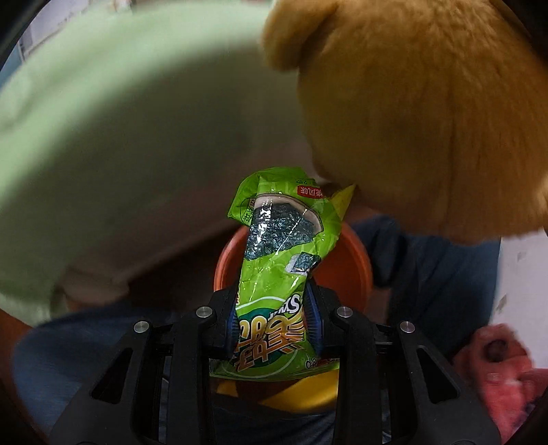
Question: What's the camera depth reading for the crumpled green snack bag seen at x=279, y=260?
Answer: Its depth is about 3.5 inches.

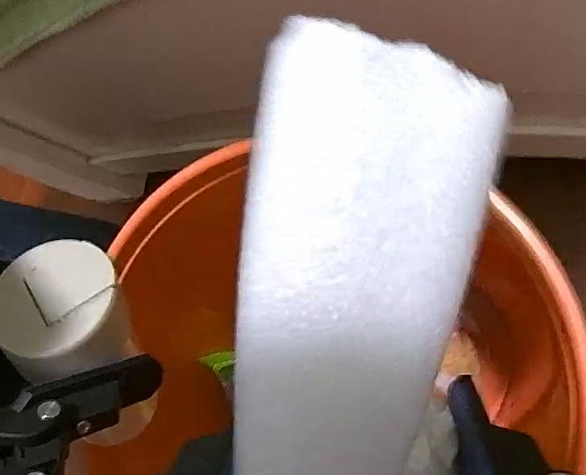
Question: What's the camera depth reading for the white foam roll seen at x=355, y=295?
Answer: Its depth is about 2.9 inches.

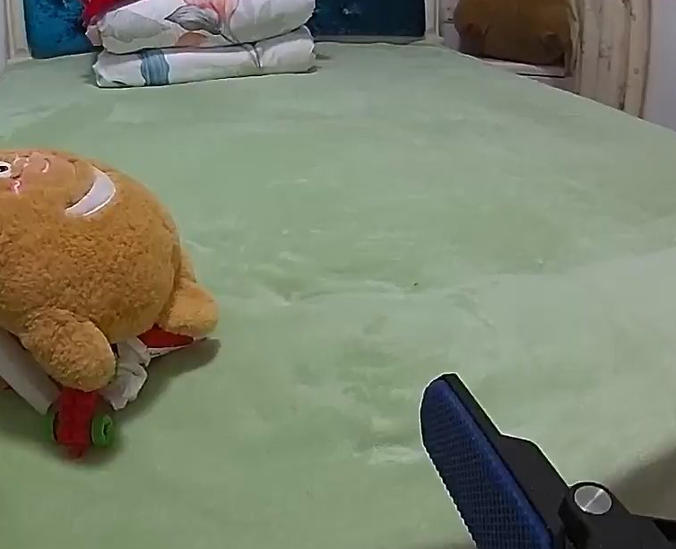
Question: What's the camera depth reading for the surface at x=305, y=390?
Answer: Its depth is about 14.1 inches.

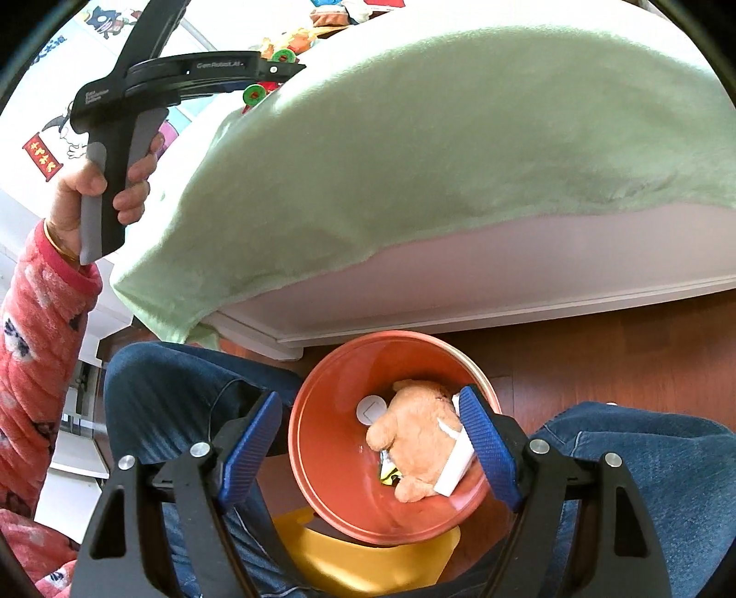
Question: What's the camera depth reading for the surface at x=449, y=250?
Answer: Its depth is about 10.6 inches.

